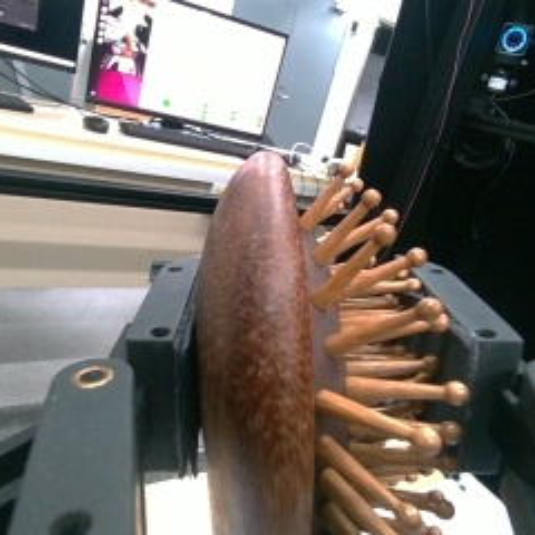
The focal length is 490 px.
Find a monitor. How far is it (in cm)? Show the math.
Location: (183, 61)
Endpoints: (94, 46), (276, 81)
Apparent size = √((276 - 94)² + (81 - 46)²) = 185 px
True size ≈ 60.3 cm
Depth = focal length × true size / apparent size = 490 × 60.3 / 185 = 159.7 cm
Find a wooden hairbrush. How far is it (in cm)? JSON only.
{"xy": [286, 397], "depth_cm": 6.9}
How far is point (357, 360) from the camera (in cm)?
9.6
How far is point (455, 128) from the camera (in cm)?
128.1
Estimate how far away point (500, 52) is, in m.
1.224
